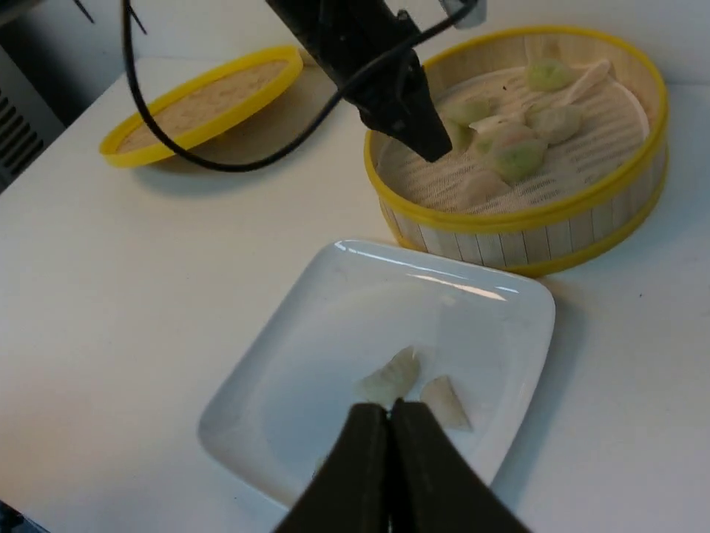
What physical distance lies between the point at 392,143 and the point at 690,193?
0.275 metres

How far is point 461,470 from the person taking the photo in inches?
3.51

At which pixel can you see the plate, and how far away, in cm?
[322,334], 58.1 cm

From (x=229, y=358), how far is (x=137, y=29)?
25.02 inches

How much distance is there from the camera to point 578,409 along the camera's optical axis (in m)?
0.471

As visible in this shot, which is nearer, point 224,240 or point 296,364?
point 296,364

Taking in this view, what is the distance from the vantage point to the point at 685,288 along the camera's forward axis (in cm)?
50.6

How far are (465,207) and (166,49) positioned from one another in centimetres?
63.1

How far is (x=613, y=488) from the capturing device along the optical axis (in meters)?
0.430

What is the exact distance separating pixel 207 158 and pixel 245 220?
14.1 centimetres

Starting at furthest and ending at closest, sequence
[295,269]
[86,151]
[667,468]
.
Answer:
[86,151], [295,269], [667,468]

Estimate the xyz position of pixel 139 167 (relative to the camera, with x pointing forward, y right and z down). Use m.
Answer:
(0.854, -0.271, -0.124)

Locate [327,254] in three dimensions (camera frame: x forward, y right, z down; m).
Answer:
(0.620, -0.026, -0.011)

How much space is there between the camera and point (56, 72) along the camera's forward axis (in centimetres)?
123.5

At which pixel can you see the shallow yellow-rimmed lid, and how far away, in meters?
[203, 104], 0.885 meters

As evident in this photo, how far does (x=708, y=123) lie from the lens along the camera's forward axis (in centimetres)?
60.7

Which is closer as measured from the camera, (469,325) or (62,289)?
(469,325)

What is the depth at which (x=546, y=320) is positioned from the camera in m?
0.502

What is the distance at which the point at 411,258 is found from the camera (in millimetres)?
587
